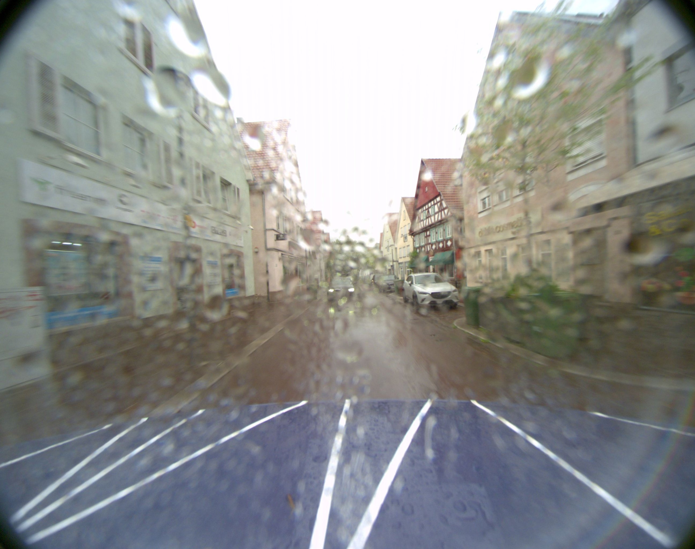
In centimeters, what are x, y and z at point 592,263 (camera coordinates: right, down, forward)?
(865, -50, 865)

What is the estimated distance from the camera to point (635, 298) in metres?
6.90

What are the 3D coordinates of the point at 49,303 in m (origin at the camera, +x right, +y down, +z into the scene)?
(-5.62, 0.48, 4.58)

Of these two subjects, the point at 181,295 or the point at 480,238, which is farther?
the point at 480,238

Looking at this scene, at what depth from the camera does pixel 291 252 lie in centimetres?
1913

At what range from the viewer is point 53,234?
437 cm

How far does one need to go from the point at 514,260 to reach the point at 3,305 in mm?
15247

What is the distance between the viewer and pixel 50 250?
15.1 ft

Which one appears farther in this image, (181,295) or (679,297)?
(679,297)

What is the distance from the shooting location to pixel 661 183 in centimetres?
440

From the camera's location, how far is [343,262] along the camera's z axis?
65.5 m

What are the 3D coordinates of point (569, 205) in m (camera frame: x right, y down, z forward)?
(7.77, -2.52, 8.57)

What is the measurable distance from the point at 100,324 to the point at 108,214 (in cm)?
236

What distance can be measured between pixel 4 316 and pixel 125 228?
274 cm

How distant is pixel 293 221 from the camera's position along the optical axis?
20247 mm

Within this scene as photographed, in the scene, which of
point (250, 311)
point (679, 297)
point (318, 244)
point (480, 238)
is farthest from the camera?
point (318, 244)

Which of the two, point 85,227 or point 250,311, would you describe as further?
point 250,311

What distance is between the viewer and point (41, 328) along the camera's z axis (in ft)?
13.2

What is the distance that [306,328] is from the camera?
7.89 metres

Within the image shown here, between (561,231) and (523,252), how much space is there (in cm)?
243

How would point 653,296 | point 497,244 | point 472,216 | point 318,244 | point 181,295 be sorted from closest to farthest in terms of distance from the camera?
1. point 181,295
2. point 653,296
3. point 497,244
4. point 472,216
5. point 318,244

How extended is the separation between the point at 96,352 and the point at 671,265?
576 inches

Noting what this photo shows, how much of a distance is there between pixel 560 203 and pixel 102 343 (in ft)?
46.1
